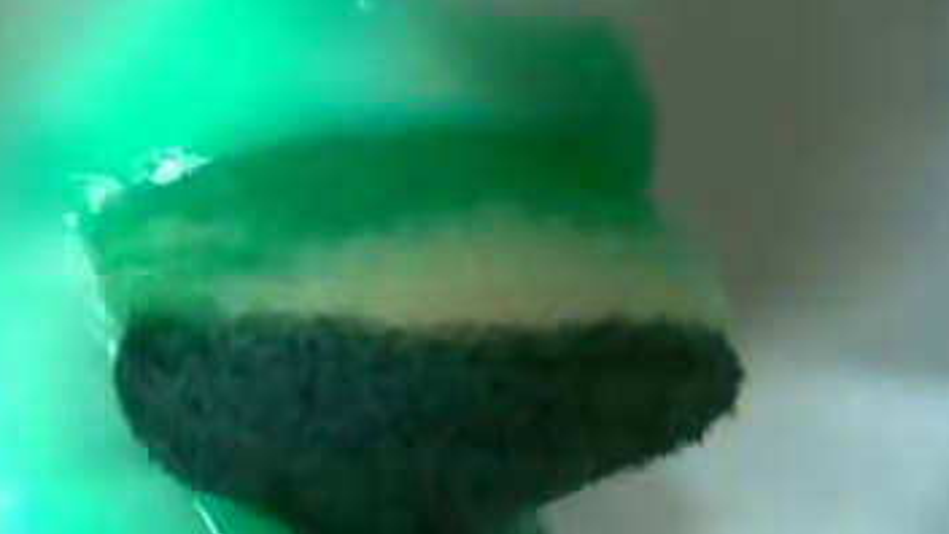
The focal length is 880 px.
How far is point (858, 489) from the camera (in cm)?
11.8
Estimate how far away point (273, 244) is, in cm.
8.5
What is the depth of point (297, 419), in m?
0.083
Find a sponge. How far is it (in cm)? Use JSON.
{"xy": [416, 306], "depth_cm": 8.4}
